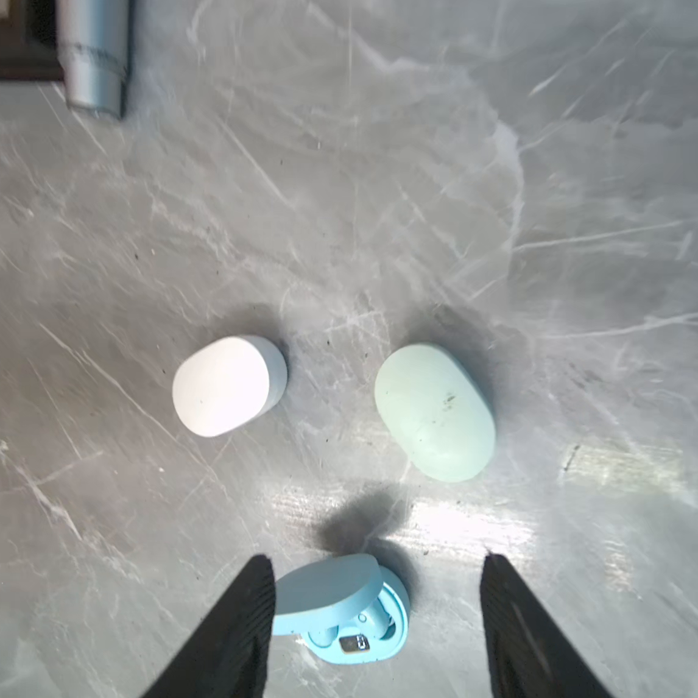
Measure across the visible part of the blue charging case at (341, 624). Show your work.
Physical span ≈ 5.2 cm
Edge pixels: (341, 556), (341, 664)
Apparent span = 664 - 556 = 108 px
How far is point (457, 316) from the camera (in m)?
0.193
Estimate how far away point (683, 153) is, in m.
0.163
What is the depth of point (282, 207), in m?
0.214
